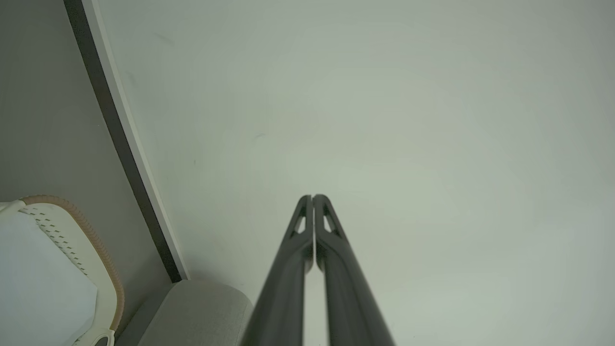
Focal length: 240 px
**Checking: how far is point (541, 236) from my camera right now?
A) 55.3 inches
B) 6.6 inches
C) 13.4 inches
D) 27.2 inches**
D

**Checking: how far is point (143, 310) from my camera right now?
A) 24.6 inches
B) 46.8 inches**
A

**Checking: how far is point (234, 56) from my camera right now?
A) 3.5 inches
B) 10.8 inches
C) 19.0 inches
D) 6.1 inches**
C

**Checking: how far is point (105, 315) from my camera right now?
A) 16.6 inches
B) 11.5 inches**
A

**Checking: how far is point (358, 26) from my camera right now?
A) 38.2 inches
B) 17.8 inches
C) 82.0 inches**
B

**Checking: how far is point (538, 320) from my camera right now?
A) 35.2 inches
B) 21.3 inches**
A

